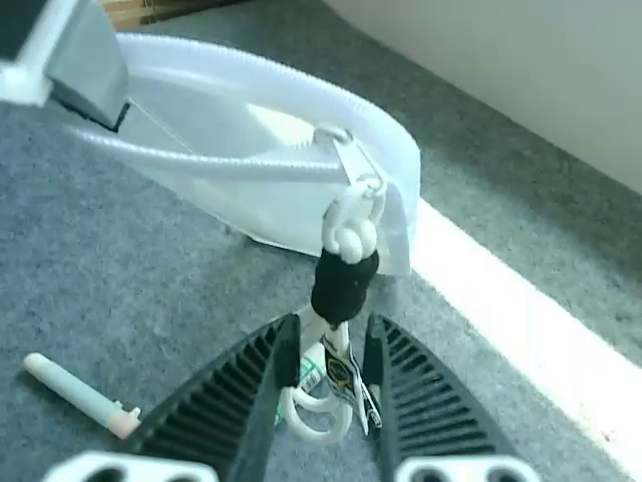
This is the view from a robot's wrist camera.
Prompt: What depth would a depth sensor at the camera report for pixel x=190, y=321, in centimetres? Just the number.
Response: 29.5

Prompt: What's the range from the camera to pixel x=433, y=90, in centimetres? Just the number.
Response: 51.6

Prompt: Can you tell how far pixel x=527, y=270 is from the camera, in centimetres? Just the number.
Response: 34.8

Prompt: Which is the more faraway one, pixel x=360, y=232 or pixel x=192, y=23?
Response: pixel x=192, y=23

